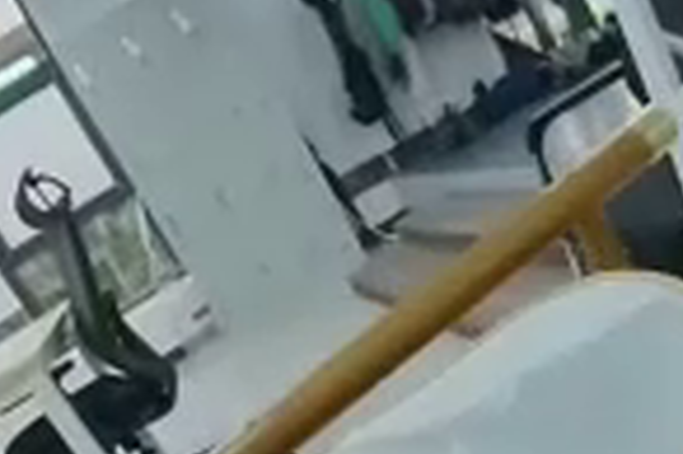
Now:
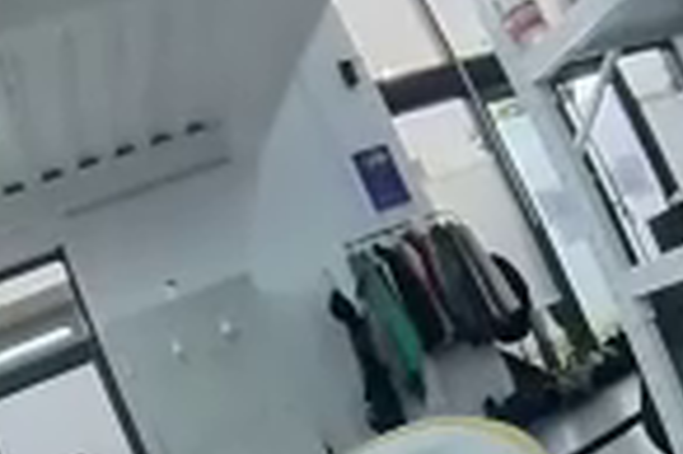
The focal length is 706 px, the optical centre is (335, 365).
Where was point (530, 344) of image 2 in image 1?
[522, 22]
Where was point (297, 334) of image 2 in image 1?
[264, 25]
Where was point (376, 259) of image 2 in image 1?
out of view
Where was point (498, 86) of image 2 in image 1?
out of view
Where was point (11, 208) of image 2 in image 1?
out of view
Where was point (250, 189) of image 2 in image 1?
out of view
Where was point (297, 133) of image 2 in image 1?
out of view
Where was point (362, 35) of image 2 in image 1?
out of view
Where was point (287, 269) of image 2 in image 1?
out of view
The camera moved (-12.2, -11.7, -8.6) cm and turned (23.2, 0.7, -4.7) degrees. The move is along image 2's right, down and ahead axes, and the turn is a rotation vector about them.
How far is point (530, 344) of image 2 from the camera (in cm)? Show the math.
Match in image 1: (522, 22)
Lens distortion: too large to triangulate
Depth ≈ 524.9 cm
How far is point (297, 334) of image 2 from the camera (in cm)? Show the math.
Match in image 1: (264, 25)
Lens distortion: too large to triangulate
Depth ≈ 446.1 cm
